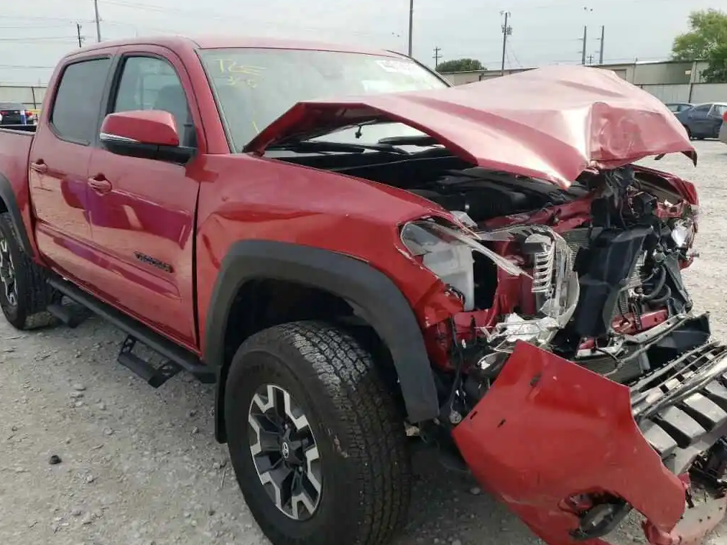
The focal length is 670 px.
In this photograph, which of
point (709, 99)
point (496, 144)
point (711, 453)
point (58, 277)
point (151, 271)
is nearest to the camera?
point (496, 144)

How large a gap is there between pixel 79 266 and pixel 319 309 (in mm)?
1944

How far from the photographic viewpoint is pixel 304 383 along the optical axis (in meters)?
2.22

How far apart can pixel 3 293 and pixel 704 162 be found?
14.9 m

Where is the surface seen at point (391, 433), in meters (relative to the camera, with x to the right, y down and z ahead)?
(0.09, 0.53, 2.19)

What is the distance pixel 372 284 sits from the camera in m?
2.08

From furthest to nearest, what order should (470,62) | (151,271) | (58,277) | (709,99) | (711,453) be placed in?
(470,62), (709,99), (58,277), (151,271), (711,453)

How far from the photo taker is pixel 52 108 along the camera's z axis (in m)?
4.36

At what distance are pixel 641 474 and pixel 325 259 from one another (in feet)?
3.72

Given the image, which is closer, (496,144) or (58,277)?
(496,144)

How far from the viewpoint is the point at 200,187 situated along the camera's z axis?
2.74 m

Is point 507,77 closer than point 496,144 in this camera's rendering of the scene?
No

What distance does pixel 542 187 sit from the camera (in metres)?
2.85

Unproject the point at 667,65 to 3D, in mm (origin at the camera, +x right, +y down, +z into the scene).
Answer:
(24864, -16876, 55675)

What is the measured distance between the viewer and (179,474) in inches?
121

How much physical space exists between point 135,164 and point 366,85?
1.23m

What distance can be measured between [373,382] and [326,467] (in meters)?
0.33

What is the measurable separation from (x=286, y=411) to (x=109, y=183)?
167 centimetres

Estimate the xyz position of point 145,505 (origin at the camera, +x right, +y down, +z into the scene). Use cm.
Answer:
(-94, 100, 285)

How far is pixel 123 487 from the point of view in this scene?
2987mm

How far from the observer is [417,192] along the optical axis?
2639 mm

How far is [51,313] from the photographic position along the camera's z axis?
4.57m

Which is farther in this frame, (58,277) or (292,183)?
(58,277)
